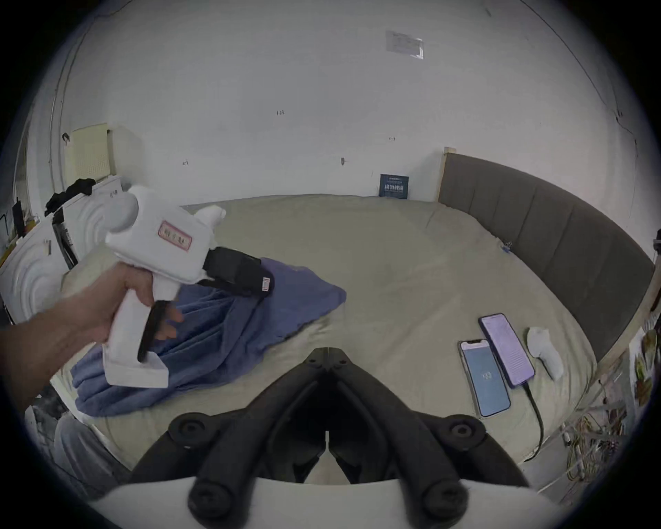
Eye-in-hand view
Q: How far do you reckon the spot at pixel <464, 203> is from the spot at pixel <384, 118>? [centimeters] No need to be exact. Don't use digits.
A: sixty-one centimetres
Q: What's nearer the camera in this picture, the spot at pixel <187, 321> or the spot at pixel <384, 118>?
A: the spot at pixel <187, 321>
Q: Which has the larger depth value, the spot at pixel <433, 181> or the spot at pixel <476, 209>?
A: the spot at pixel <433, 181>
Q: Please tell me the depth of the spot at pixel <464, 203> as seen from the camera. [centimeters] No need to be exact. Don't use digits.
A: seventy-five centimetres
Q: the camera and the spot at pixel <174, 183> less than 200 centimetres apart? Return a boolean.
A: true
Q: How far off is the spot at pixel <476, 209> from the spot at pixel <433, 181>? [centimeters] No need to be exact. Don't use digits.
A: forty-six centimetres
Q: How distant is the spot at pixel <174, 183> from the spot at pixel <423, 182>? [centimeters] No need to be exact. Don't use digits.
A: one hundred sixty-one centimetres
